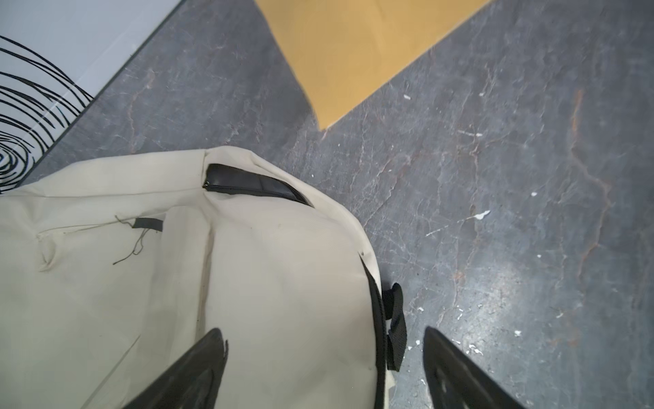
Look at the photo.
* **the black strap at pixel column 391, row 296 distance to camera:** 212 mm
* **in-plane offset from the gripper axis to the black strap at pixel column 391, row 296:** Right: 62 mm, then down: 76 mm
